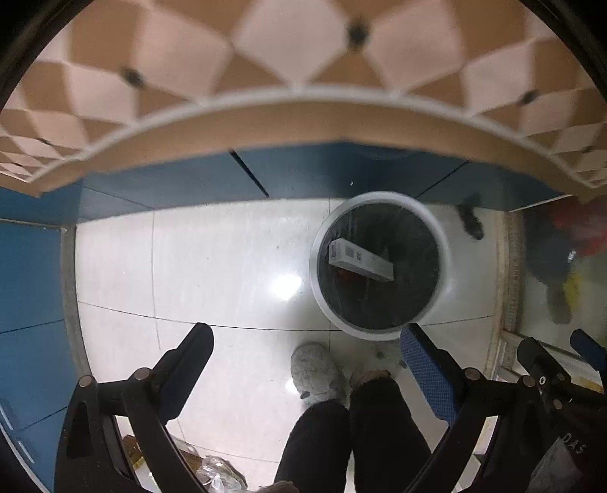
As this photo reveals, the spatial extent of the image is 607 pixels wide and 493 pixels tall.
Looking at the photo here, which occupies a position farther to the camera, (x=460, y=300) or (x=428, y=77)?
(x=460, y=300)

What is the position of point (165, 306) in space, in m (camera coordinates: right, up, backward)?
(-0.481, -0.166, -0.680)

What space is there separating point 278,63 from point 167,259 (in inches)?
29.13

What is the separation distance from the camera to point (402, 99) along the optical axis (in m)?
0.130

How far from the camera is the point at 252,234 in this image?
2.168 ft

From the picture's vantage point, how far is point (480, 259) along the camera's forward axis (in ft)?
1.905

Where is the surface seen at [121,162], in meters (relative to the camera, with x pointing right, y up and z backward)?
(-0.200, 0.103, -0.177)

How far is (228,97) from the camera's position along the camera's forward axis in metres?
0.128

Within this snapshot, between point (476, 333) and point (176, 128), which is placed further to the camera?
point (476, 333)

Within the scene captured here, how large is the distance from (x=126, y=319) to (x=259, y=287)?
60.6cm

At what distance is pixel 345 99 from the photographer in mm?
137

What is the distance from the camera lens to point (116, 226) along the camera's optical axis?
70.0cm

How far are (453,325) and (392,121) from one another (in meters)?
0.660

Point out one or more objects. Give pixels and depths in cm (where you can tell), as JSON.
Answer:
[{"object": "white toothpaste box", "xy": [360, 260]}, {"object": "checkered cloth", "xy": [294, 84], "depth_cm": 12.2}, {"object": "round white trash bin", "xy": [444, 242]}]

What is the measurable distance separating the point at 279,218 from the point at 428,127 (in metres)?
0.530

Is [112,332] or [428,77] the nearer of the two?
[428,77]

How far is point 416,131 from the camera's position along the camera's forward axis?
16.6 centimetres

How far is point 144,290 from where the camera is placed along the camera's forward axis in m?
0.689
